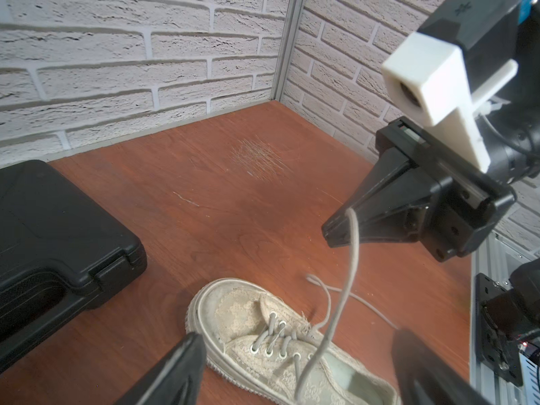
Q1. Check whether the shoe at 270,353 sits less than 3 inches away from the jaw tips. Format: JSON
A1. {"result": false}

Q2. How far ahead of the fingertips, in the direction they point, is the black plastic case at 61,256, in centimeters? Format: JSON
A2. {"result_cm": 11.9}

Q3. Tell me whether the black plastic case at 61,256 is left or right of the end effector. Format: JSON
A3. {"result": "left"}

